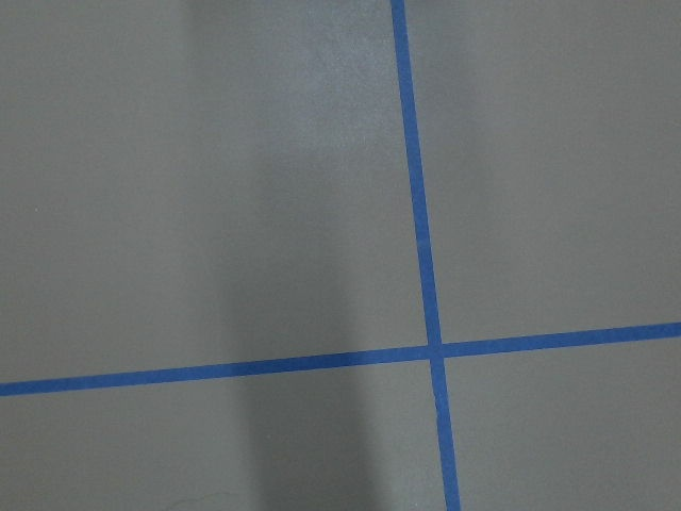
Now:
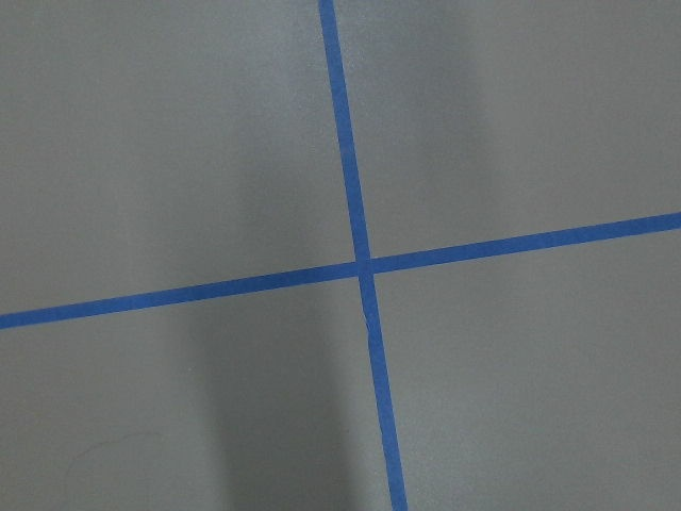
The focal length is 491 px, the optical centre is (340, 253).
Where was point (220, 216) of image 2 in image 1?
[304, 296]
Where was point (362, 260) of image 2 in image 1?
[433, 344]
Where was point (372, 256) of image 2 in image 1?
[443, 341]
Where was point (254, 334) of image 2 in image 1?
[330, 408]
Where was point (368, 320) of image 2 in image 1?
[438, 401]
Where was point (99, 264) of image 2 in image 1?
[189, 334]
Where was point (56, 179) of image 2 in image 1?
[155, 254]
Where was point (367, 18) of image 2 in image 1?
[446, 124]
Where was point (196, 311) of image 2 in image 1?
[277, 383]
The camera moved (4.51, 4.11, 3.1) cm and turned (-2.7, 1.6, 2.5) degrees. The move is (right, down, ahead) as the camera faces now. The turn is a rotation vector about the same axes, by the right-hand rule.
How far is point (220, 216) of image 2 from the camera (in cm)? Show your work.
In image 1: (304, 296)
Lens distortion: small
With the camera's turn undone = (304, 296) rotated by (2.7, -1.6, -2.5) degrees = (292, 275)
Disparity in x = 292 - 220 = 72 px
Pixels from centre = 292 - 340 = -48 px
Depth = (focal length · move right - pixels from centre · move ahead) / disparity = (491 · 4.51 - (-48) · 3.1) / 72 = (2214.41 - (-148.8)) / 72 = 2363.21 / 72 = 32.8 cm
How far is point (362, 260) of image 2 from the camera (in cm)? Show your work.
In image 1: (433, 344)
Lens distortion: small
With the camera's turn undone = (433, 344) rotated by (2.7, -1.6, -2.5) degrees = (422, 316)
Disparity in x = 422 - 362 = 60 px
Pixels from centre = 422 - 340 = 82 px
Depth = (focal length · move right - pixels from centre · move ahead) / disparity = (491 · 4.51 - 82 · 3.1) / 60 = (2214.41 - 254.2) / 60 = 1960.21 / 60 = 32.7 cm
